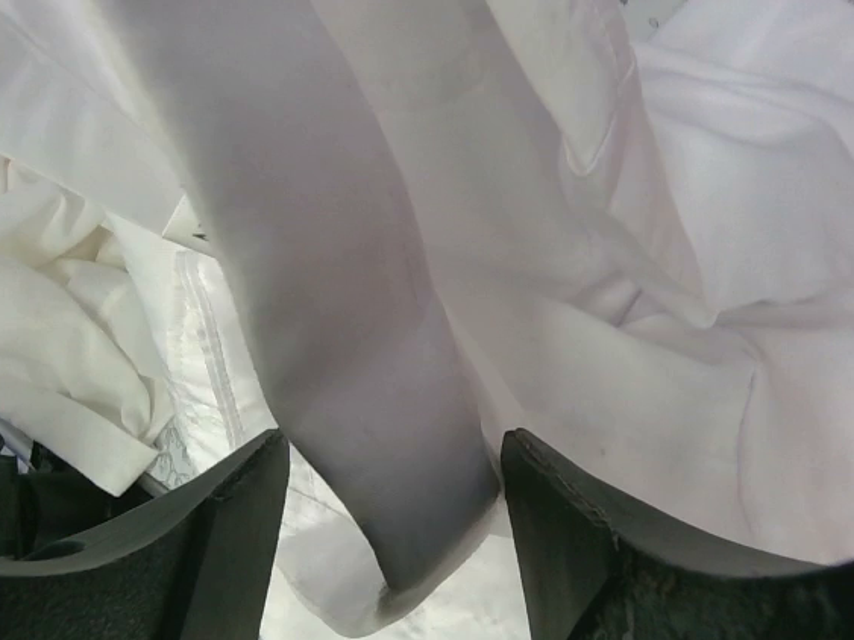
Query: do i go right to grab the cloth at <20, 269>?
Result: No.
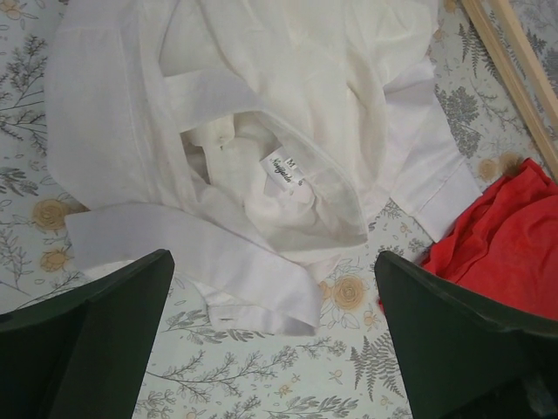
Query: do i go right to grab the red cloth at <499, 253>?
Result: Yes.
